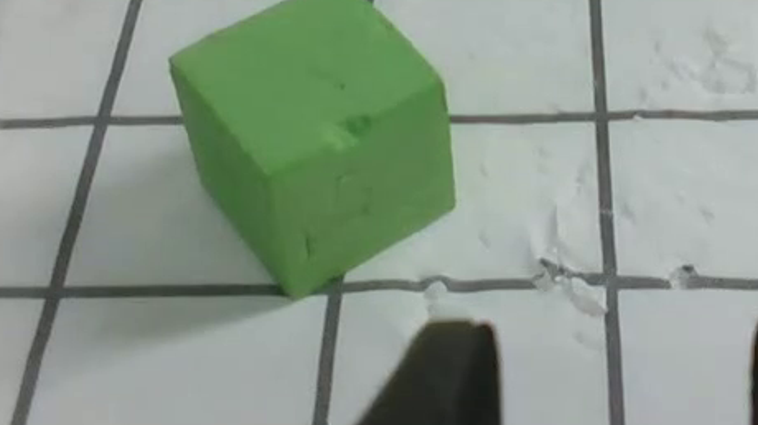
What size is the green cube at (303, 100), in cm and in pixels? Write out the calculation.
Actual size ≈ 4.8 cm
Opposite edges: (253, 15), (390, 246)
Size in the image = √((390 - 253)² + (246 - 15)²) = 269 px
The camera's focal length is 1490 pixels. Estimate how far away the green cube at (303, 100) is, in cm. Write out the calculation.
Distance from the camera = focal length × actual size / size in the image = 1490 × 4.8 / 269 = 26.6 cm
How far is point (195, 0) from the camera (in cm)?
32.0
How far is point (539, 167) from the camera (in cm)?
28.7
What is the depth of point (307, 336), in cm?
25.8
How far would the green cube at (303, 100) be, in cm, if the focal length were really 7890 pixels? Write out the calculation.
Distance from the camera = focal length × actual size / size in the image = 7890 × 4.8 / 269 = 140.8 cm
